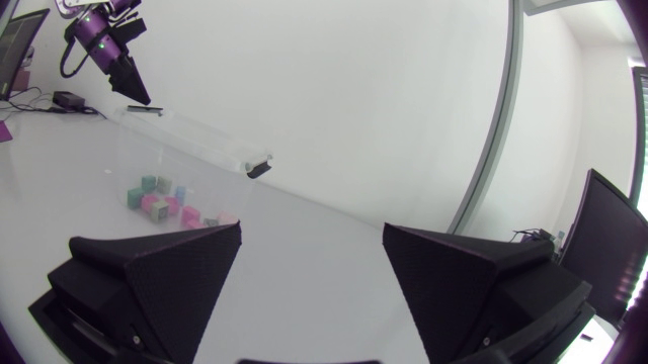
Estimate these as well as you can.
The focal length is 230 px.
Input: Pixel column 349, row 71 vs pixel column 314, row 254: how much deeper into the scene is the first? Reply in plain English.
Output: Something like 264 mm.
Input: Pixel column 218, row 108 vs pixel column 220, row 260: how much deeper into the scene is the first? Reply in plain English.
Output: Something like 669 mm.
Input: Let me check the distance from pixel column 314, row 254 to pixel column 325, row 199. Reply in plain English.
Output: approx 367 mm
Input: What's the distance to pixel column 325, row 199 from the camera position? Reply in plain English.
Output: Depth: 830 mm.
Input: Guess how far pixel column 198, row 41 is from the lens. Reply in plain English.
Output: About 690 mm.
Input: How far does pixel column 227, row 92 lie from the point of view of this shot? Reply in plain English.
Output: Close to 738 mm.
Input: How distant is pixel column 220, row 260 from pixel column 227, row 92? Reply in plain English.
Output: I'd say 776 mm.
